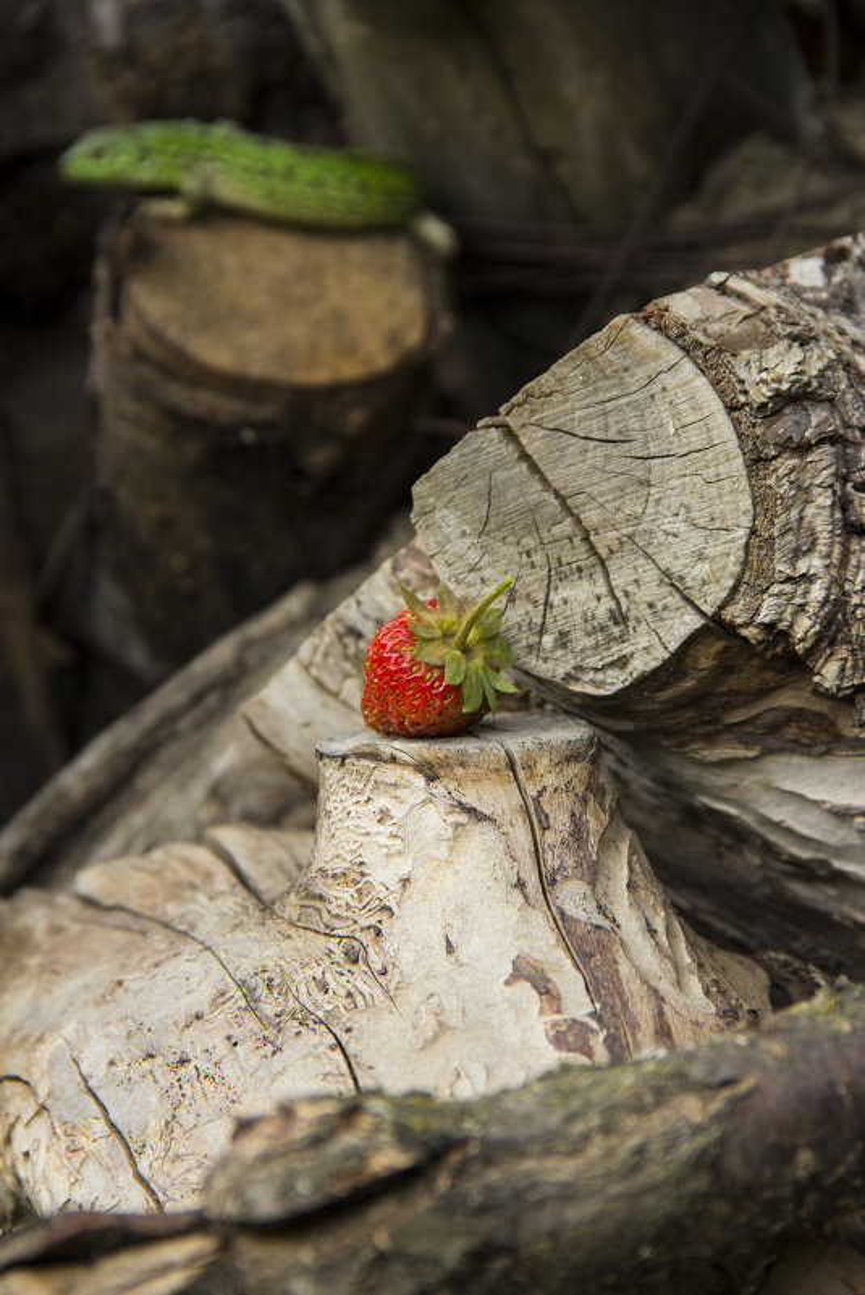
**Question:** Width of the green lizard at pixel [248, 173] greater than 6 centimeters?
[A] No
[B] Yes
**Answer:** A

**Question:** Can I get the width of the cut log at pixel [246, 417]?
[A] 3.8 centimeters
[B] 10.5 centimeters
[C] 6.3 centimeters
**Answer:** B

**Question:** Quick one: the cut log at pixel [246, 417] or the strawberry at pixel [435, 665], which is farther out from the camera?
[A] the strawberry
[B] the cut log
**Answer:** B

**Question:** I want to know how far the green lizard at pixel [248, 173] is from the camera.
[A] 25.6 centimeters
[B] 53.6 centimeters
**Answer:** B

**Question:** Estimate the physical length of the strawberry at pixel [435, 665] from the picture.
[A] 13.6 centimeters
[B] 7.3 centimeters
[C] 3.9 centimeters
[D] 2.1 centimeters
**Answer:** C

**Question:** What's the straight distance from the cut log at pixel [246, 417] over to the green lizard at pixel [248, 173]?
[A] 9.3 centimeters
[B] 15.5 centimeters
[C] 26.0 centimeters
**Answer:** A

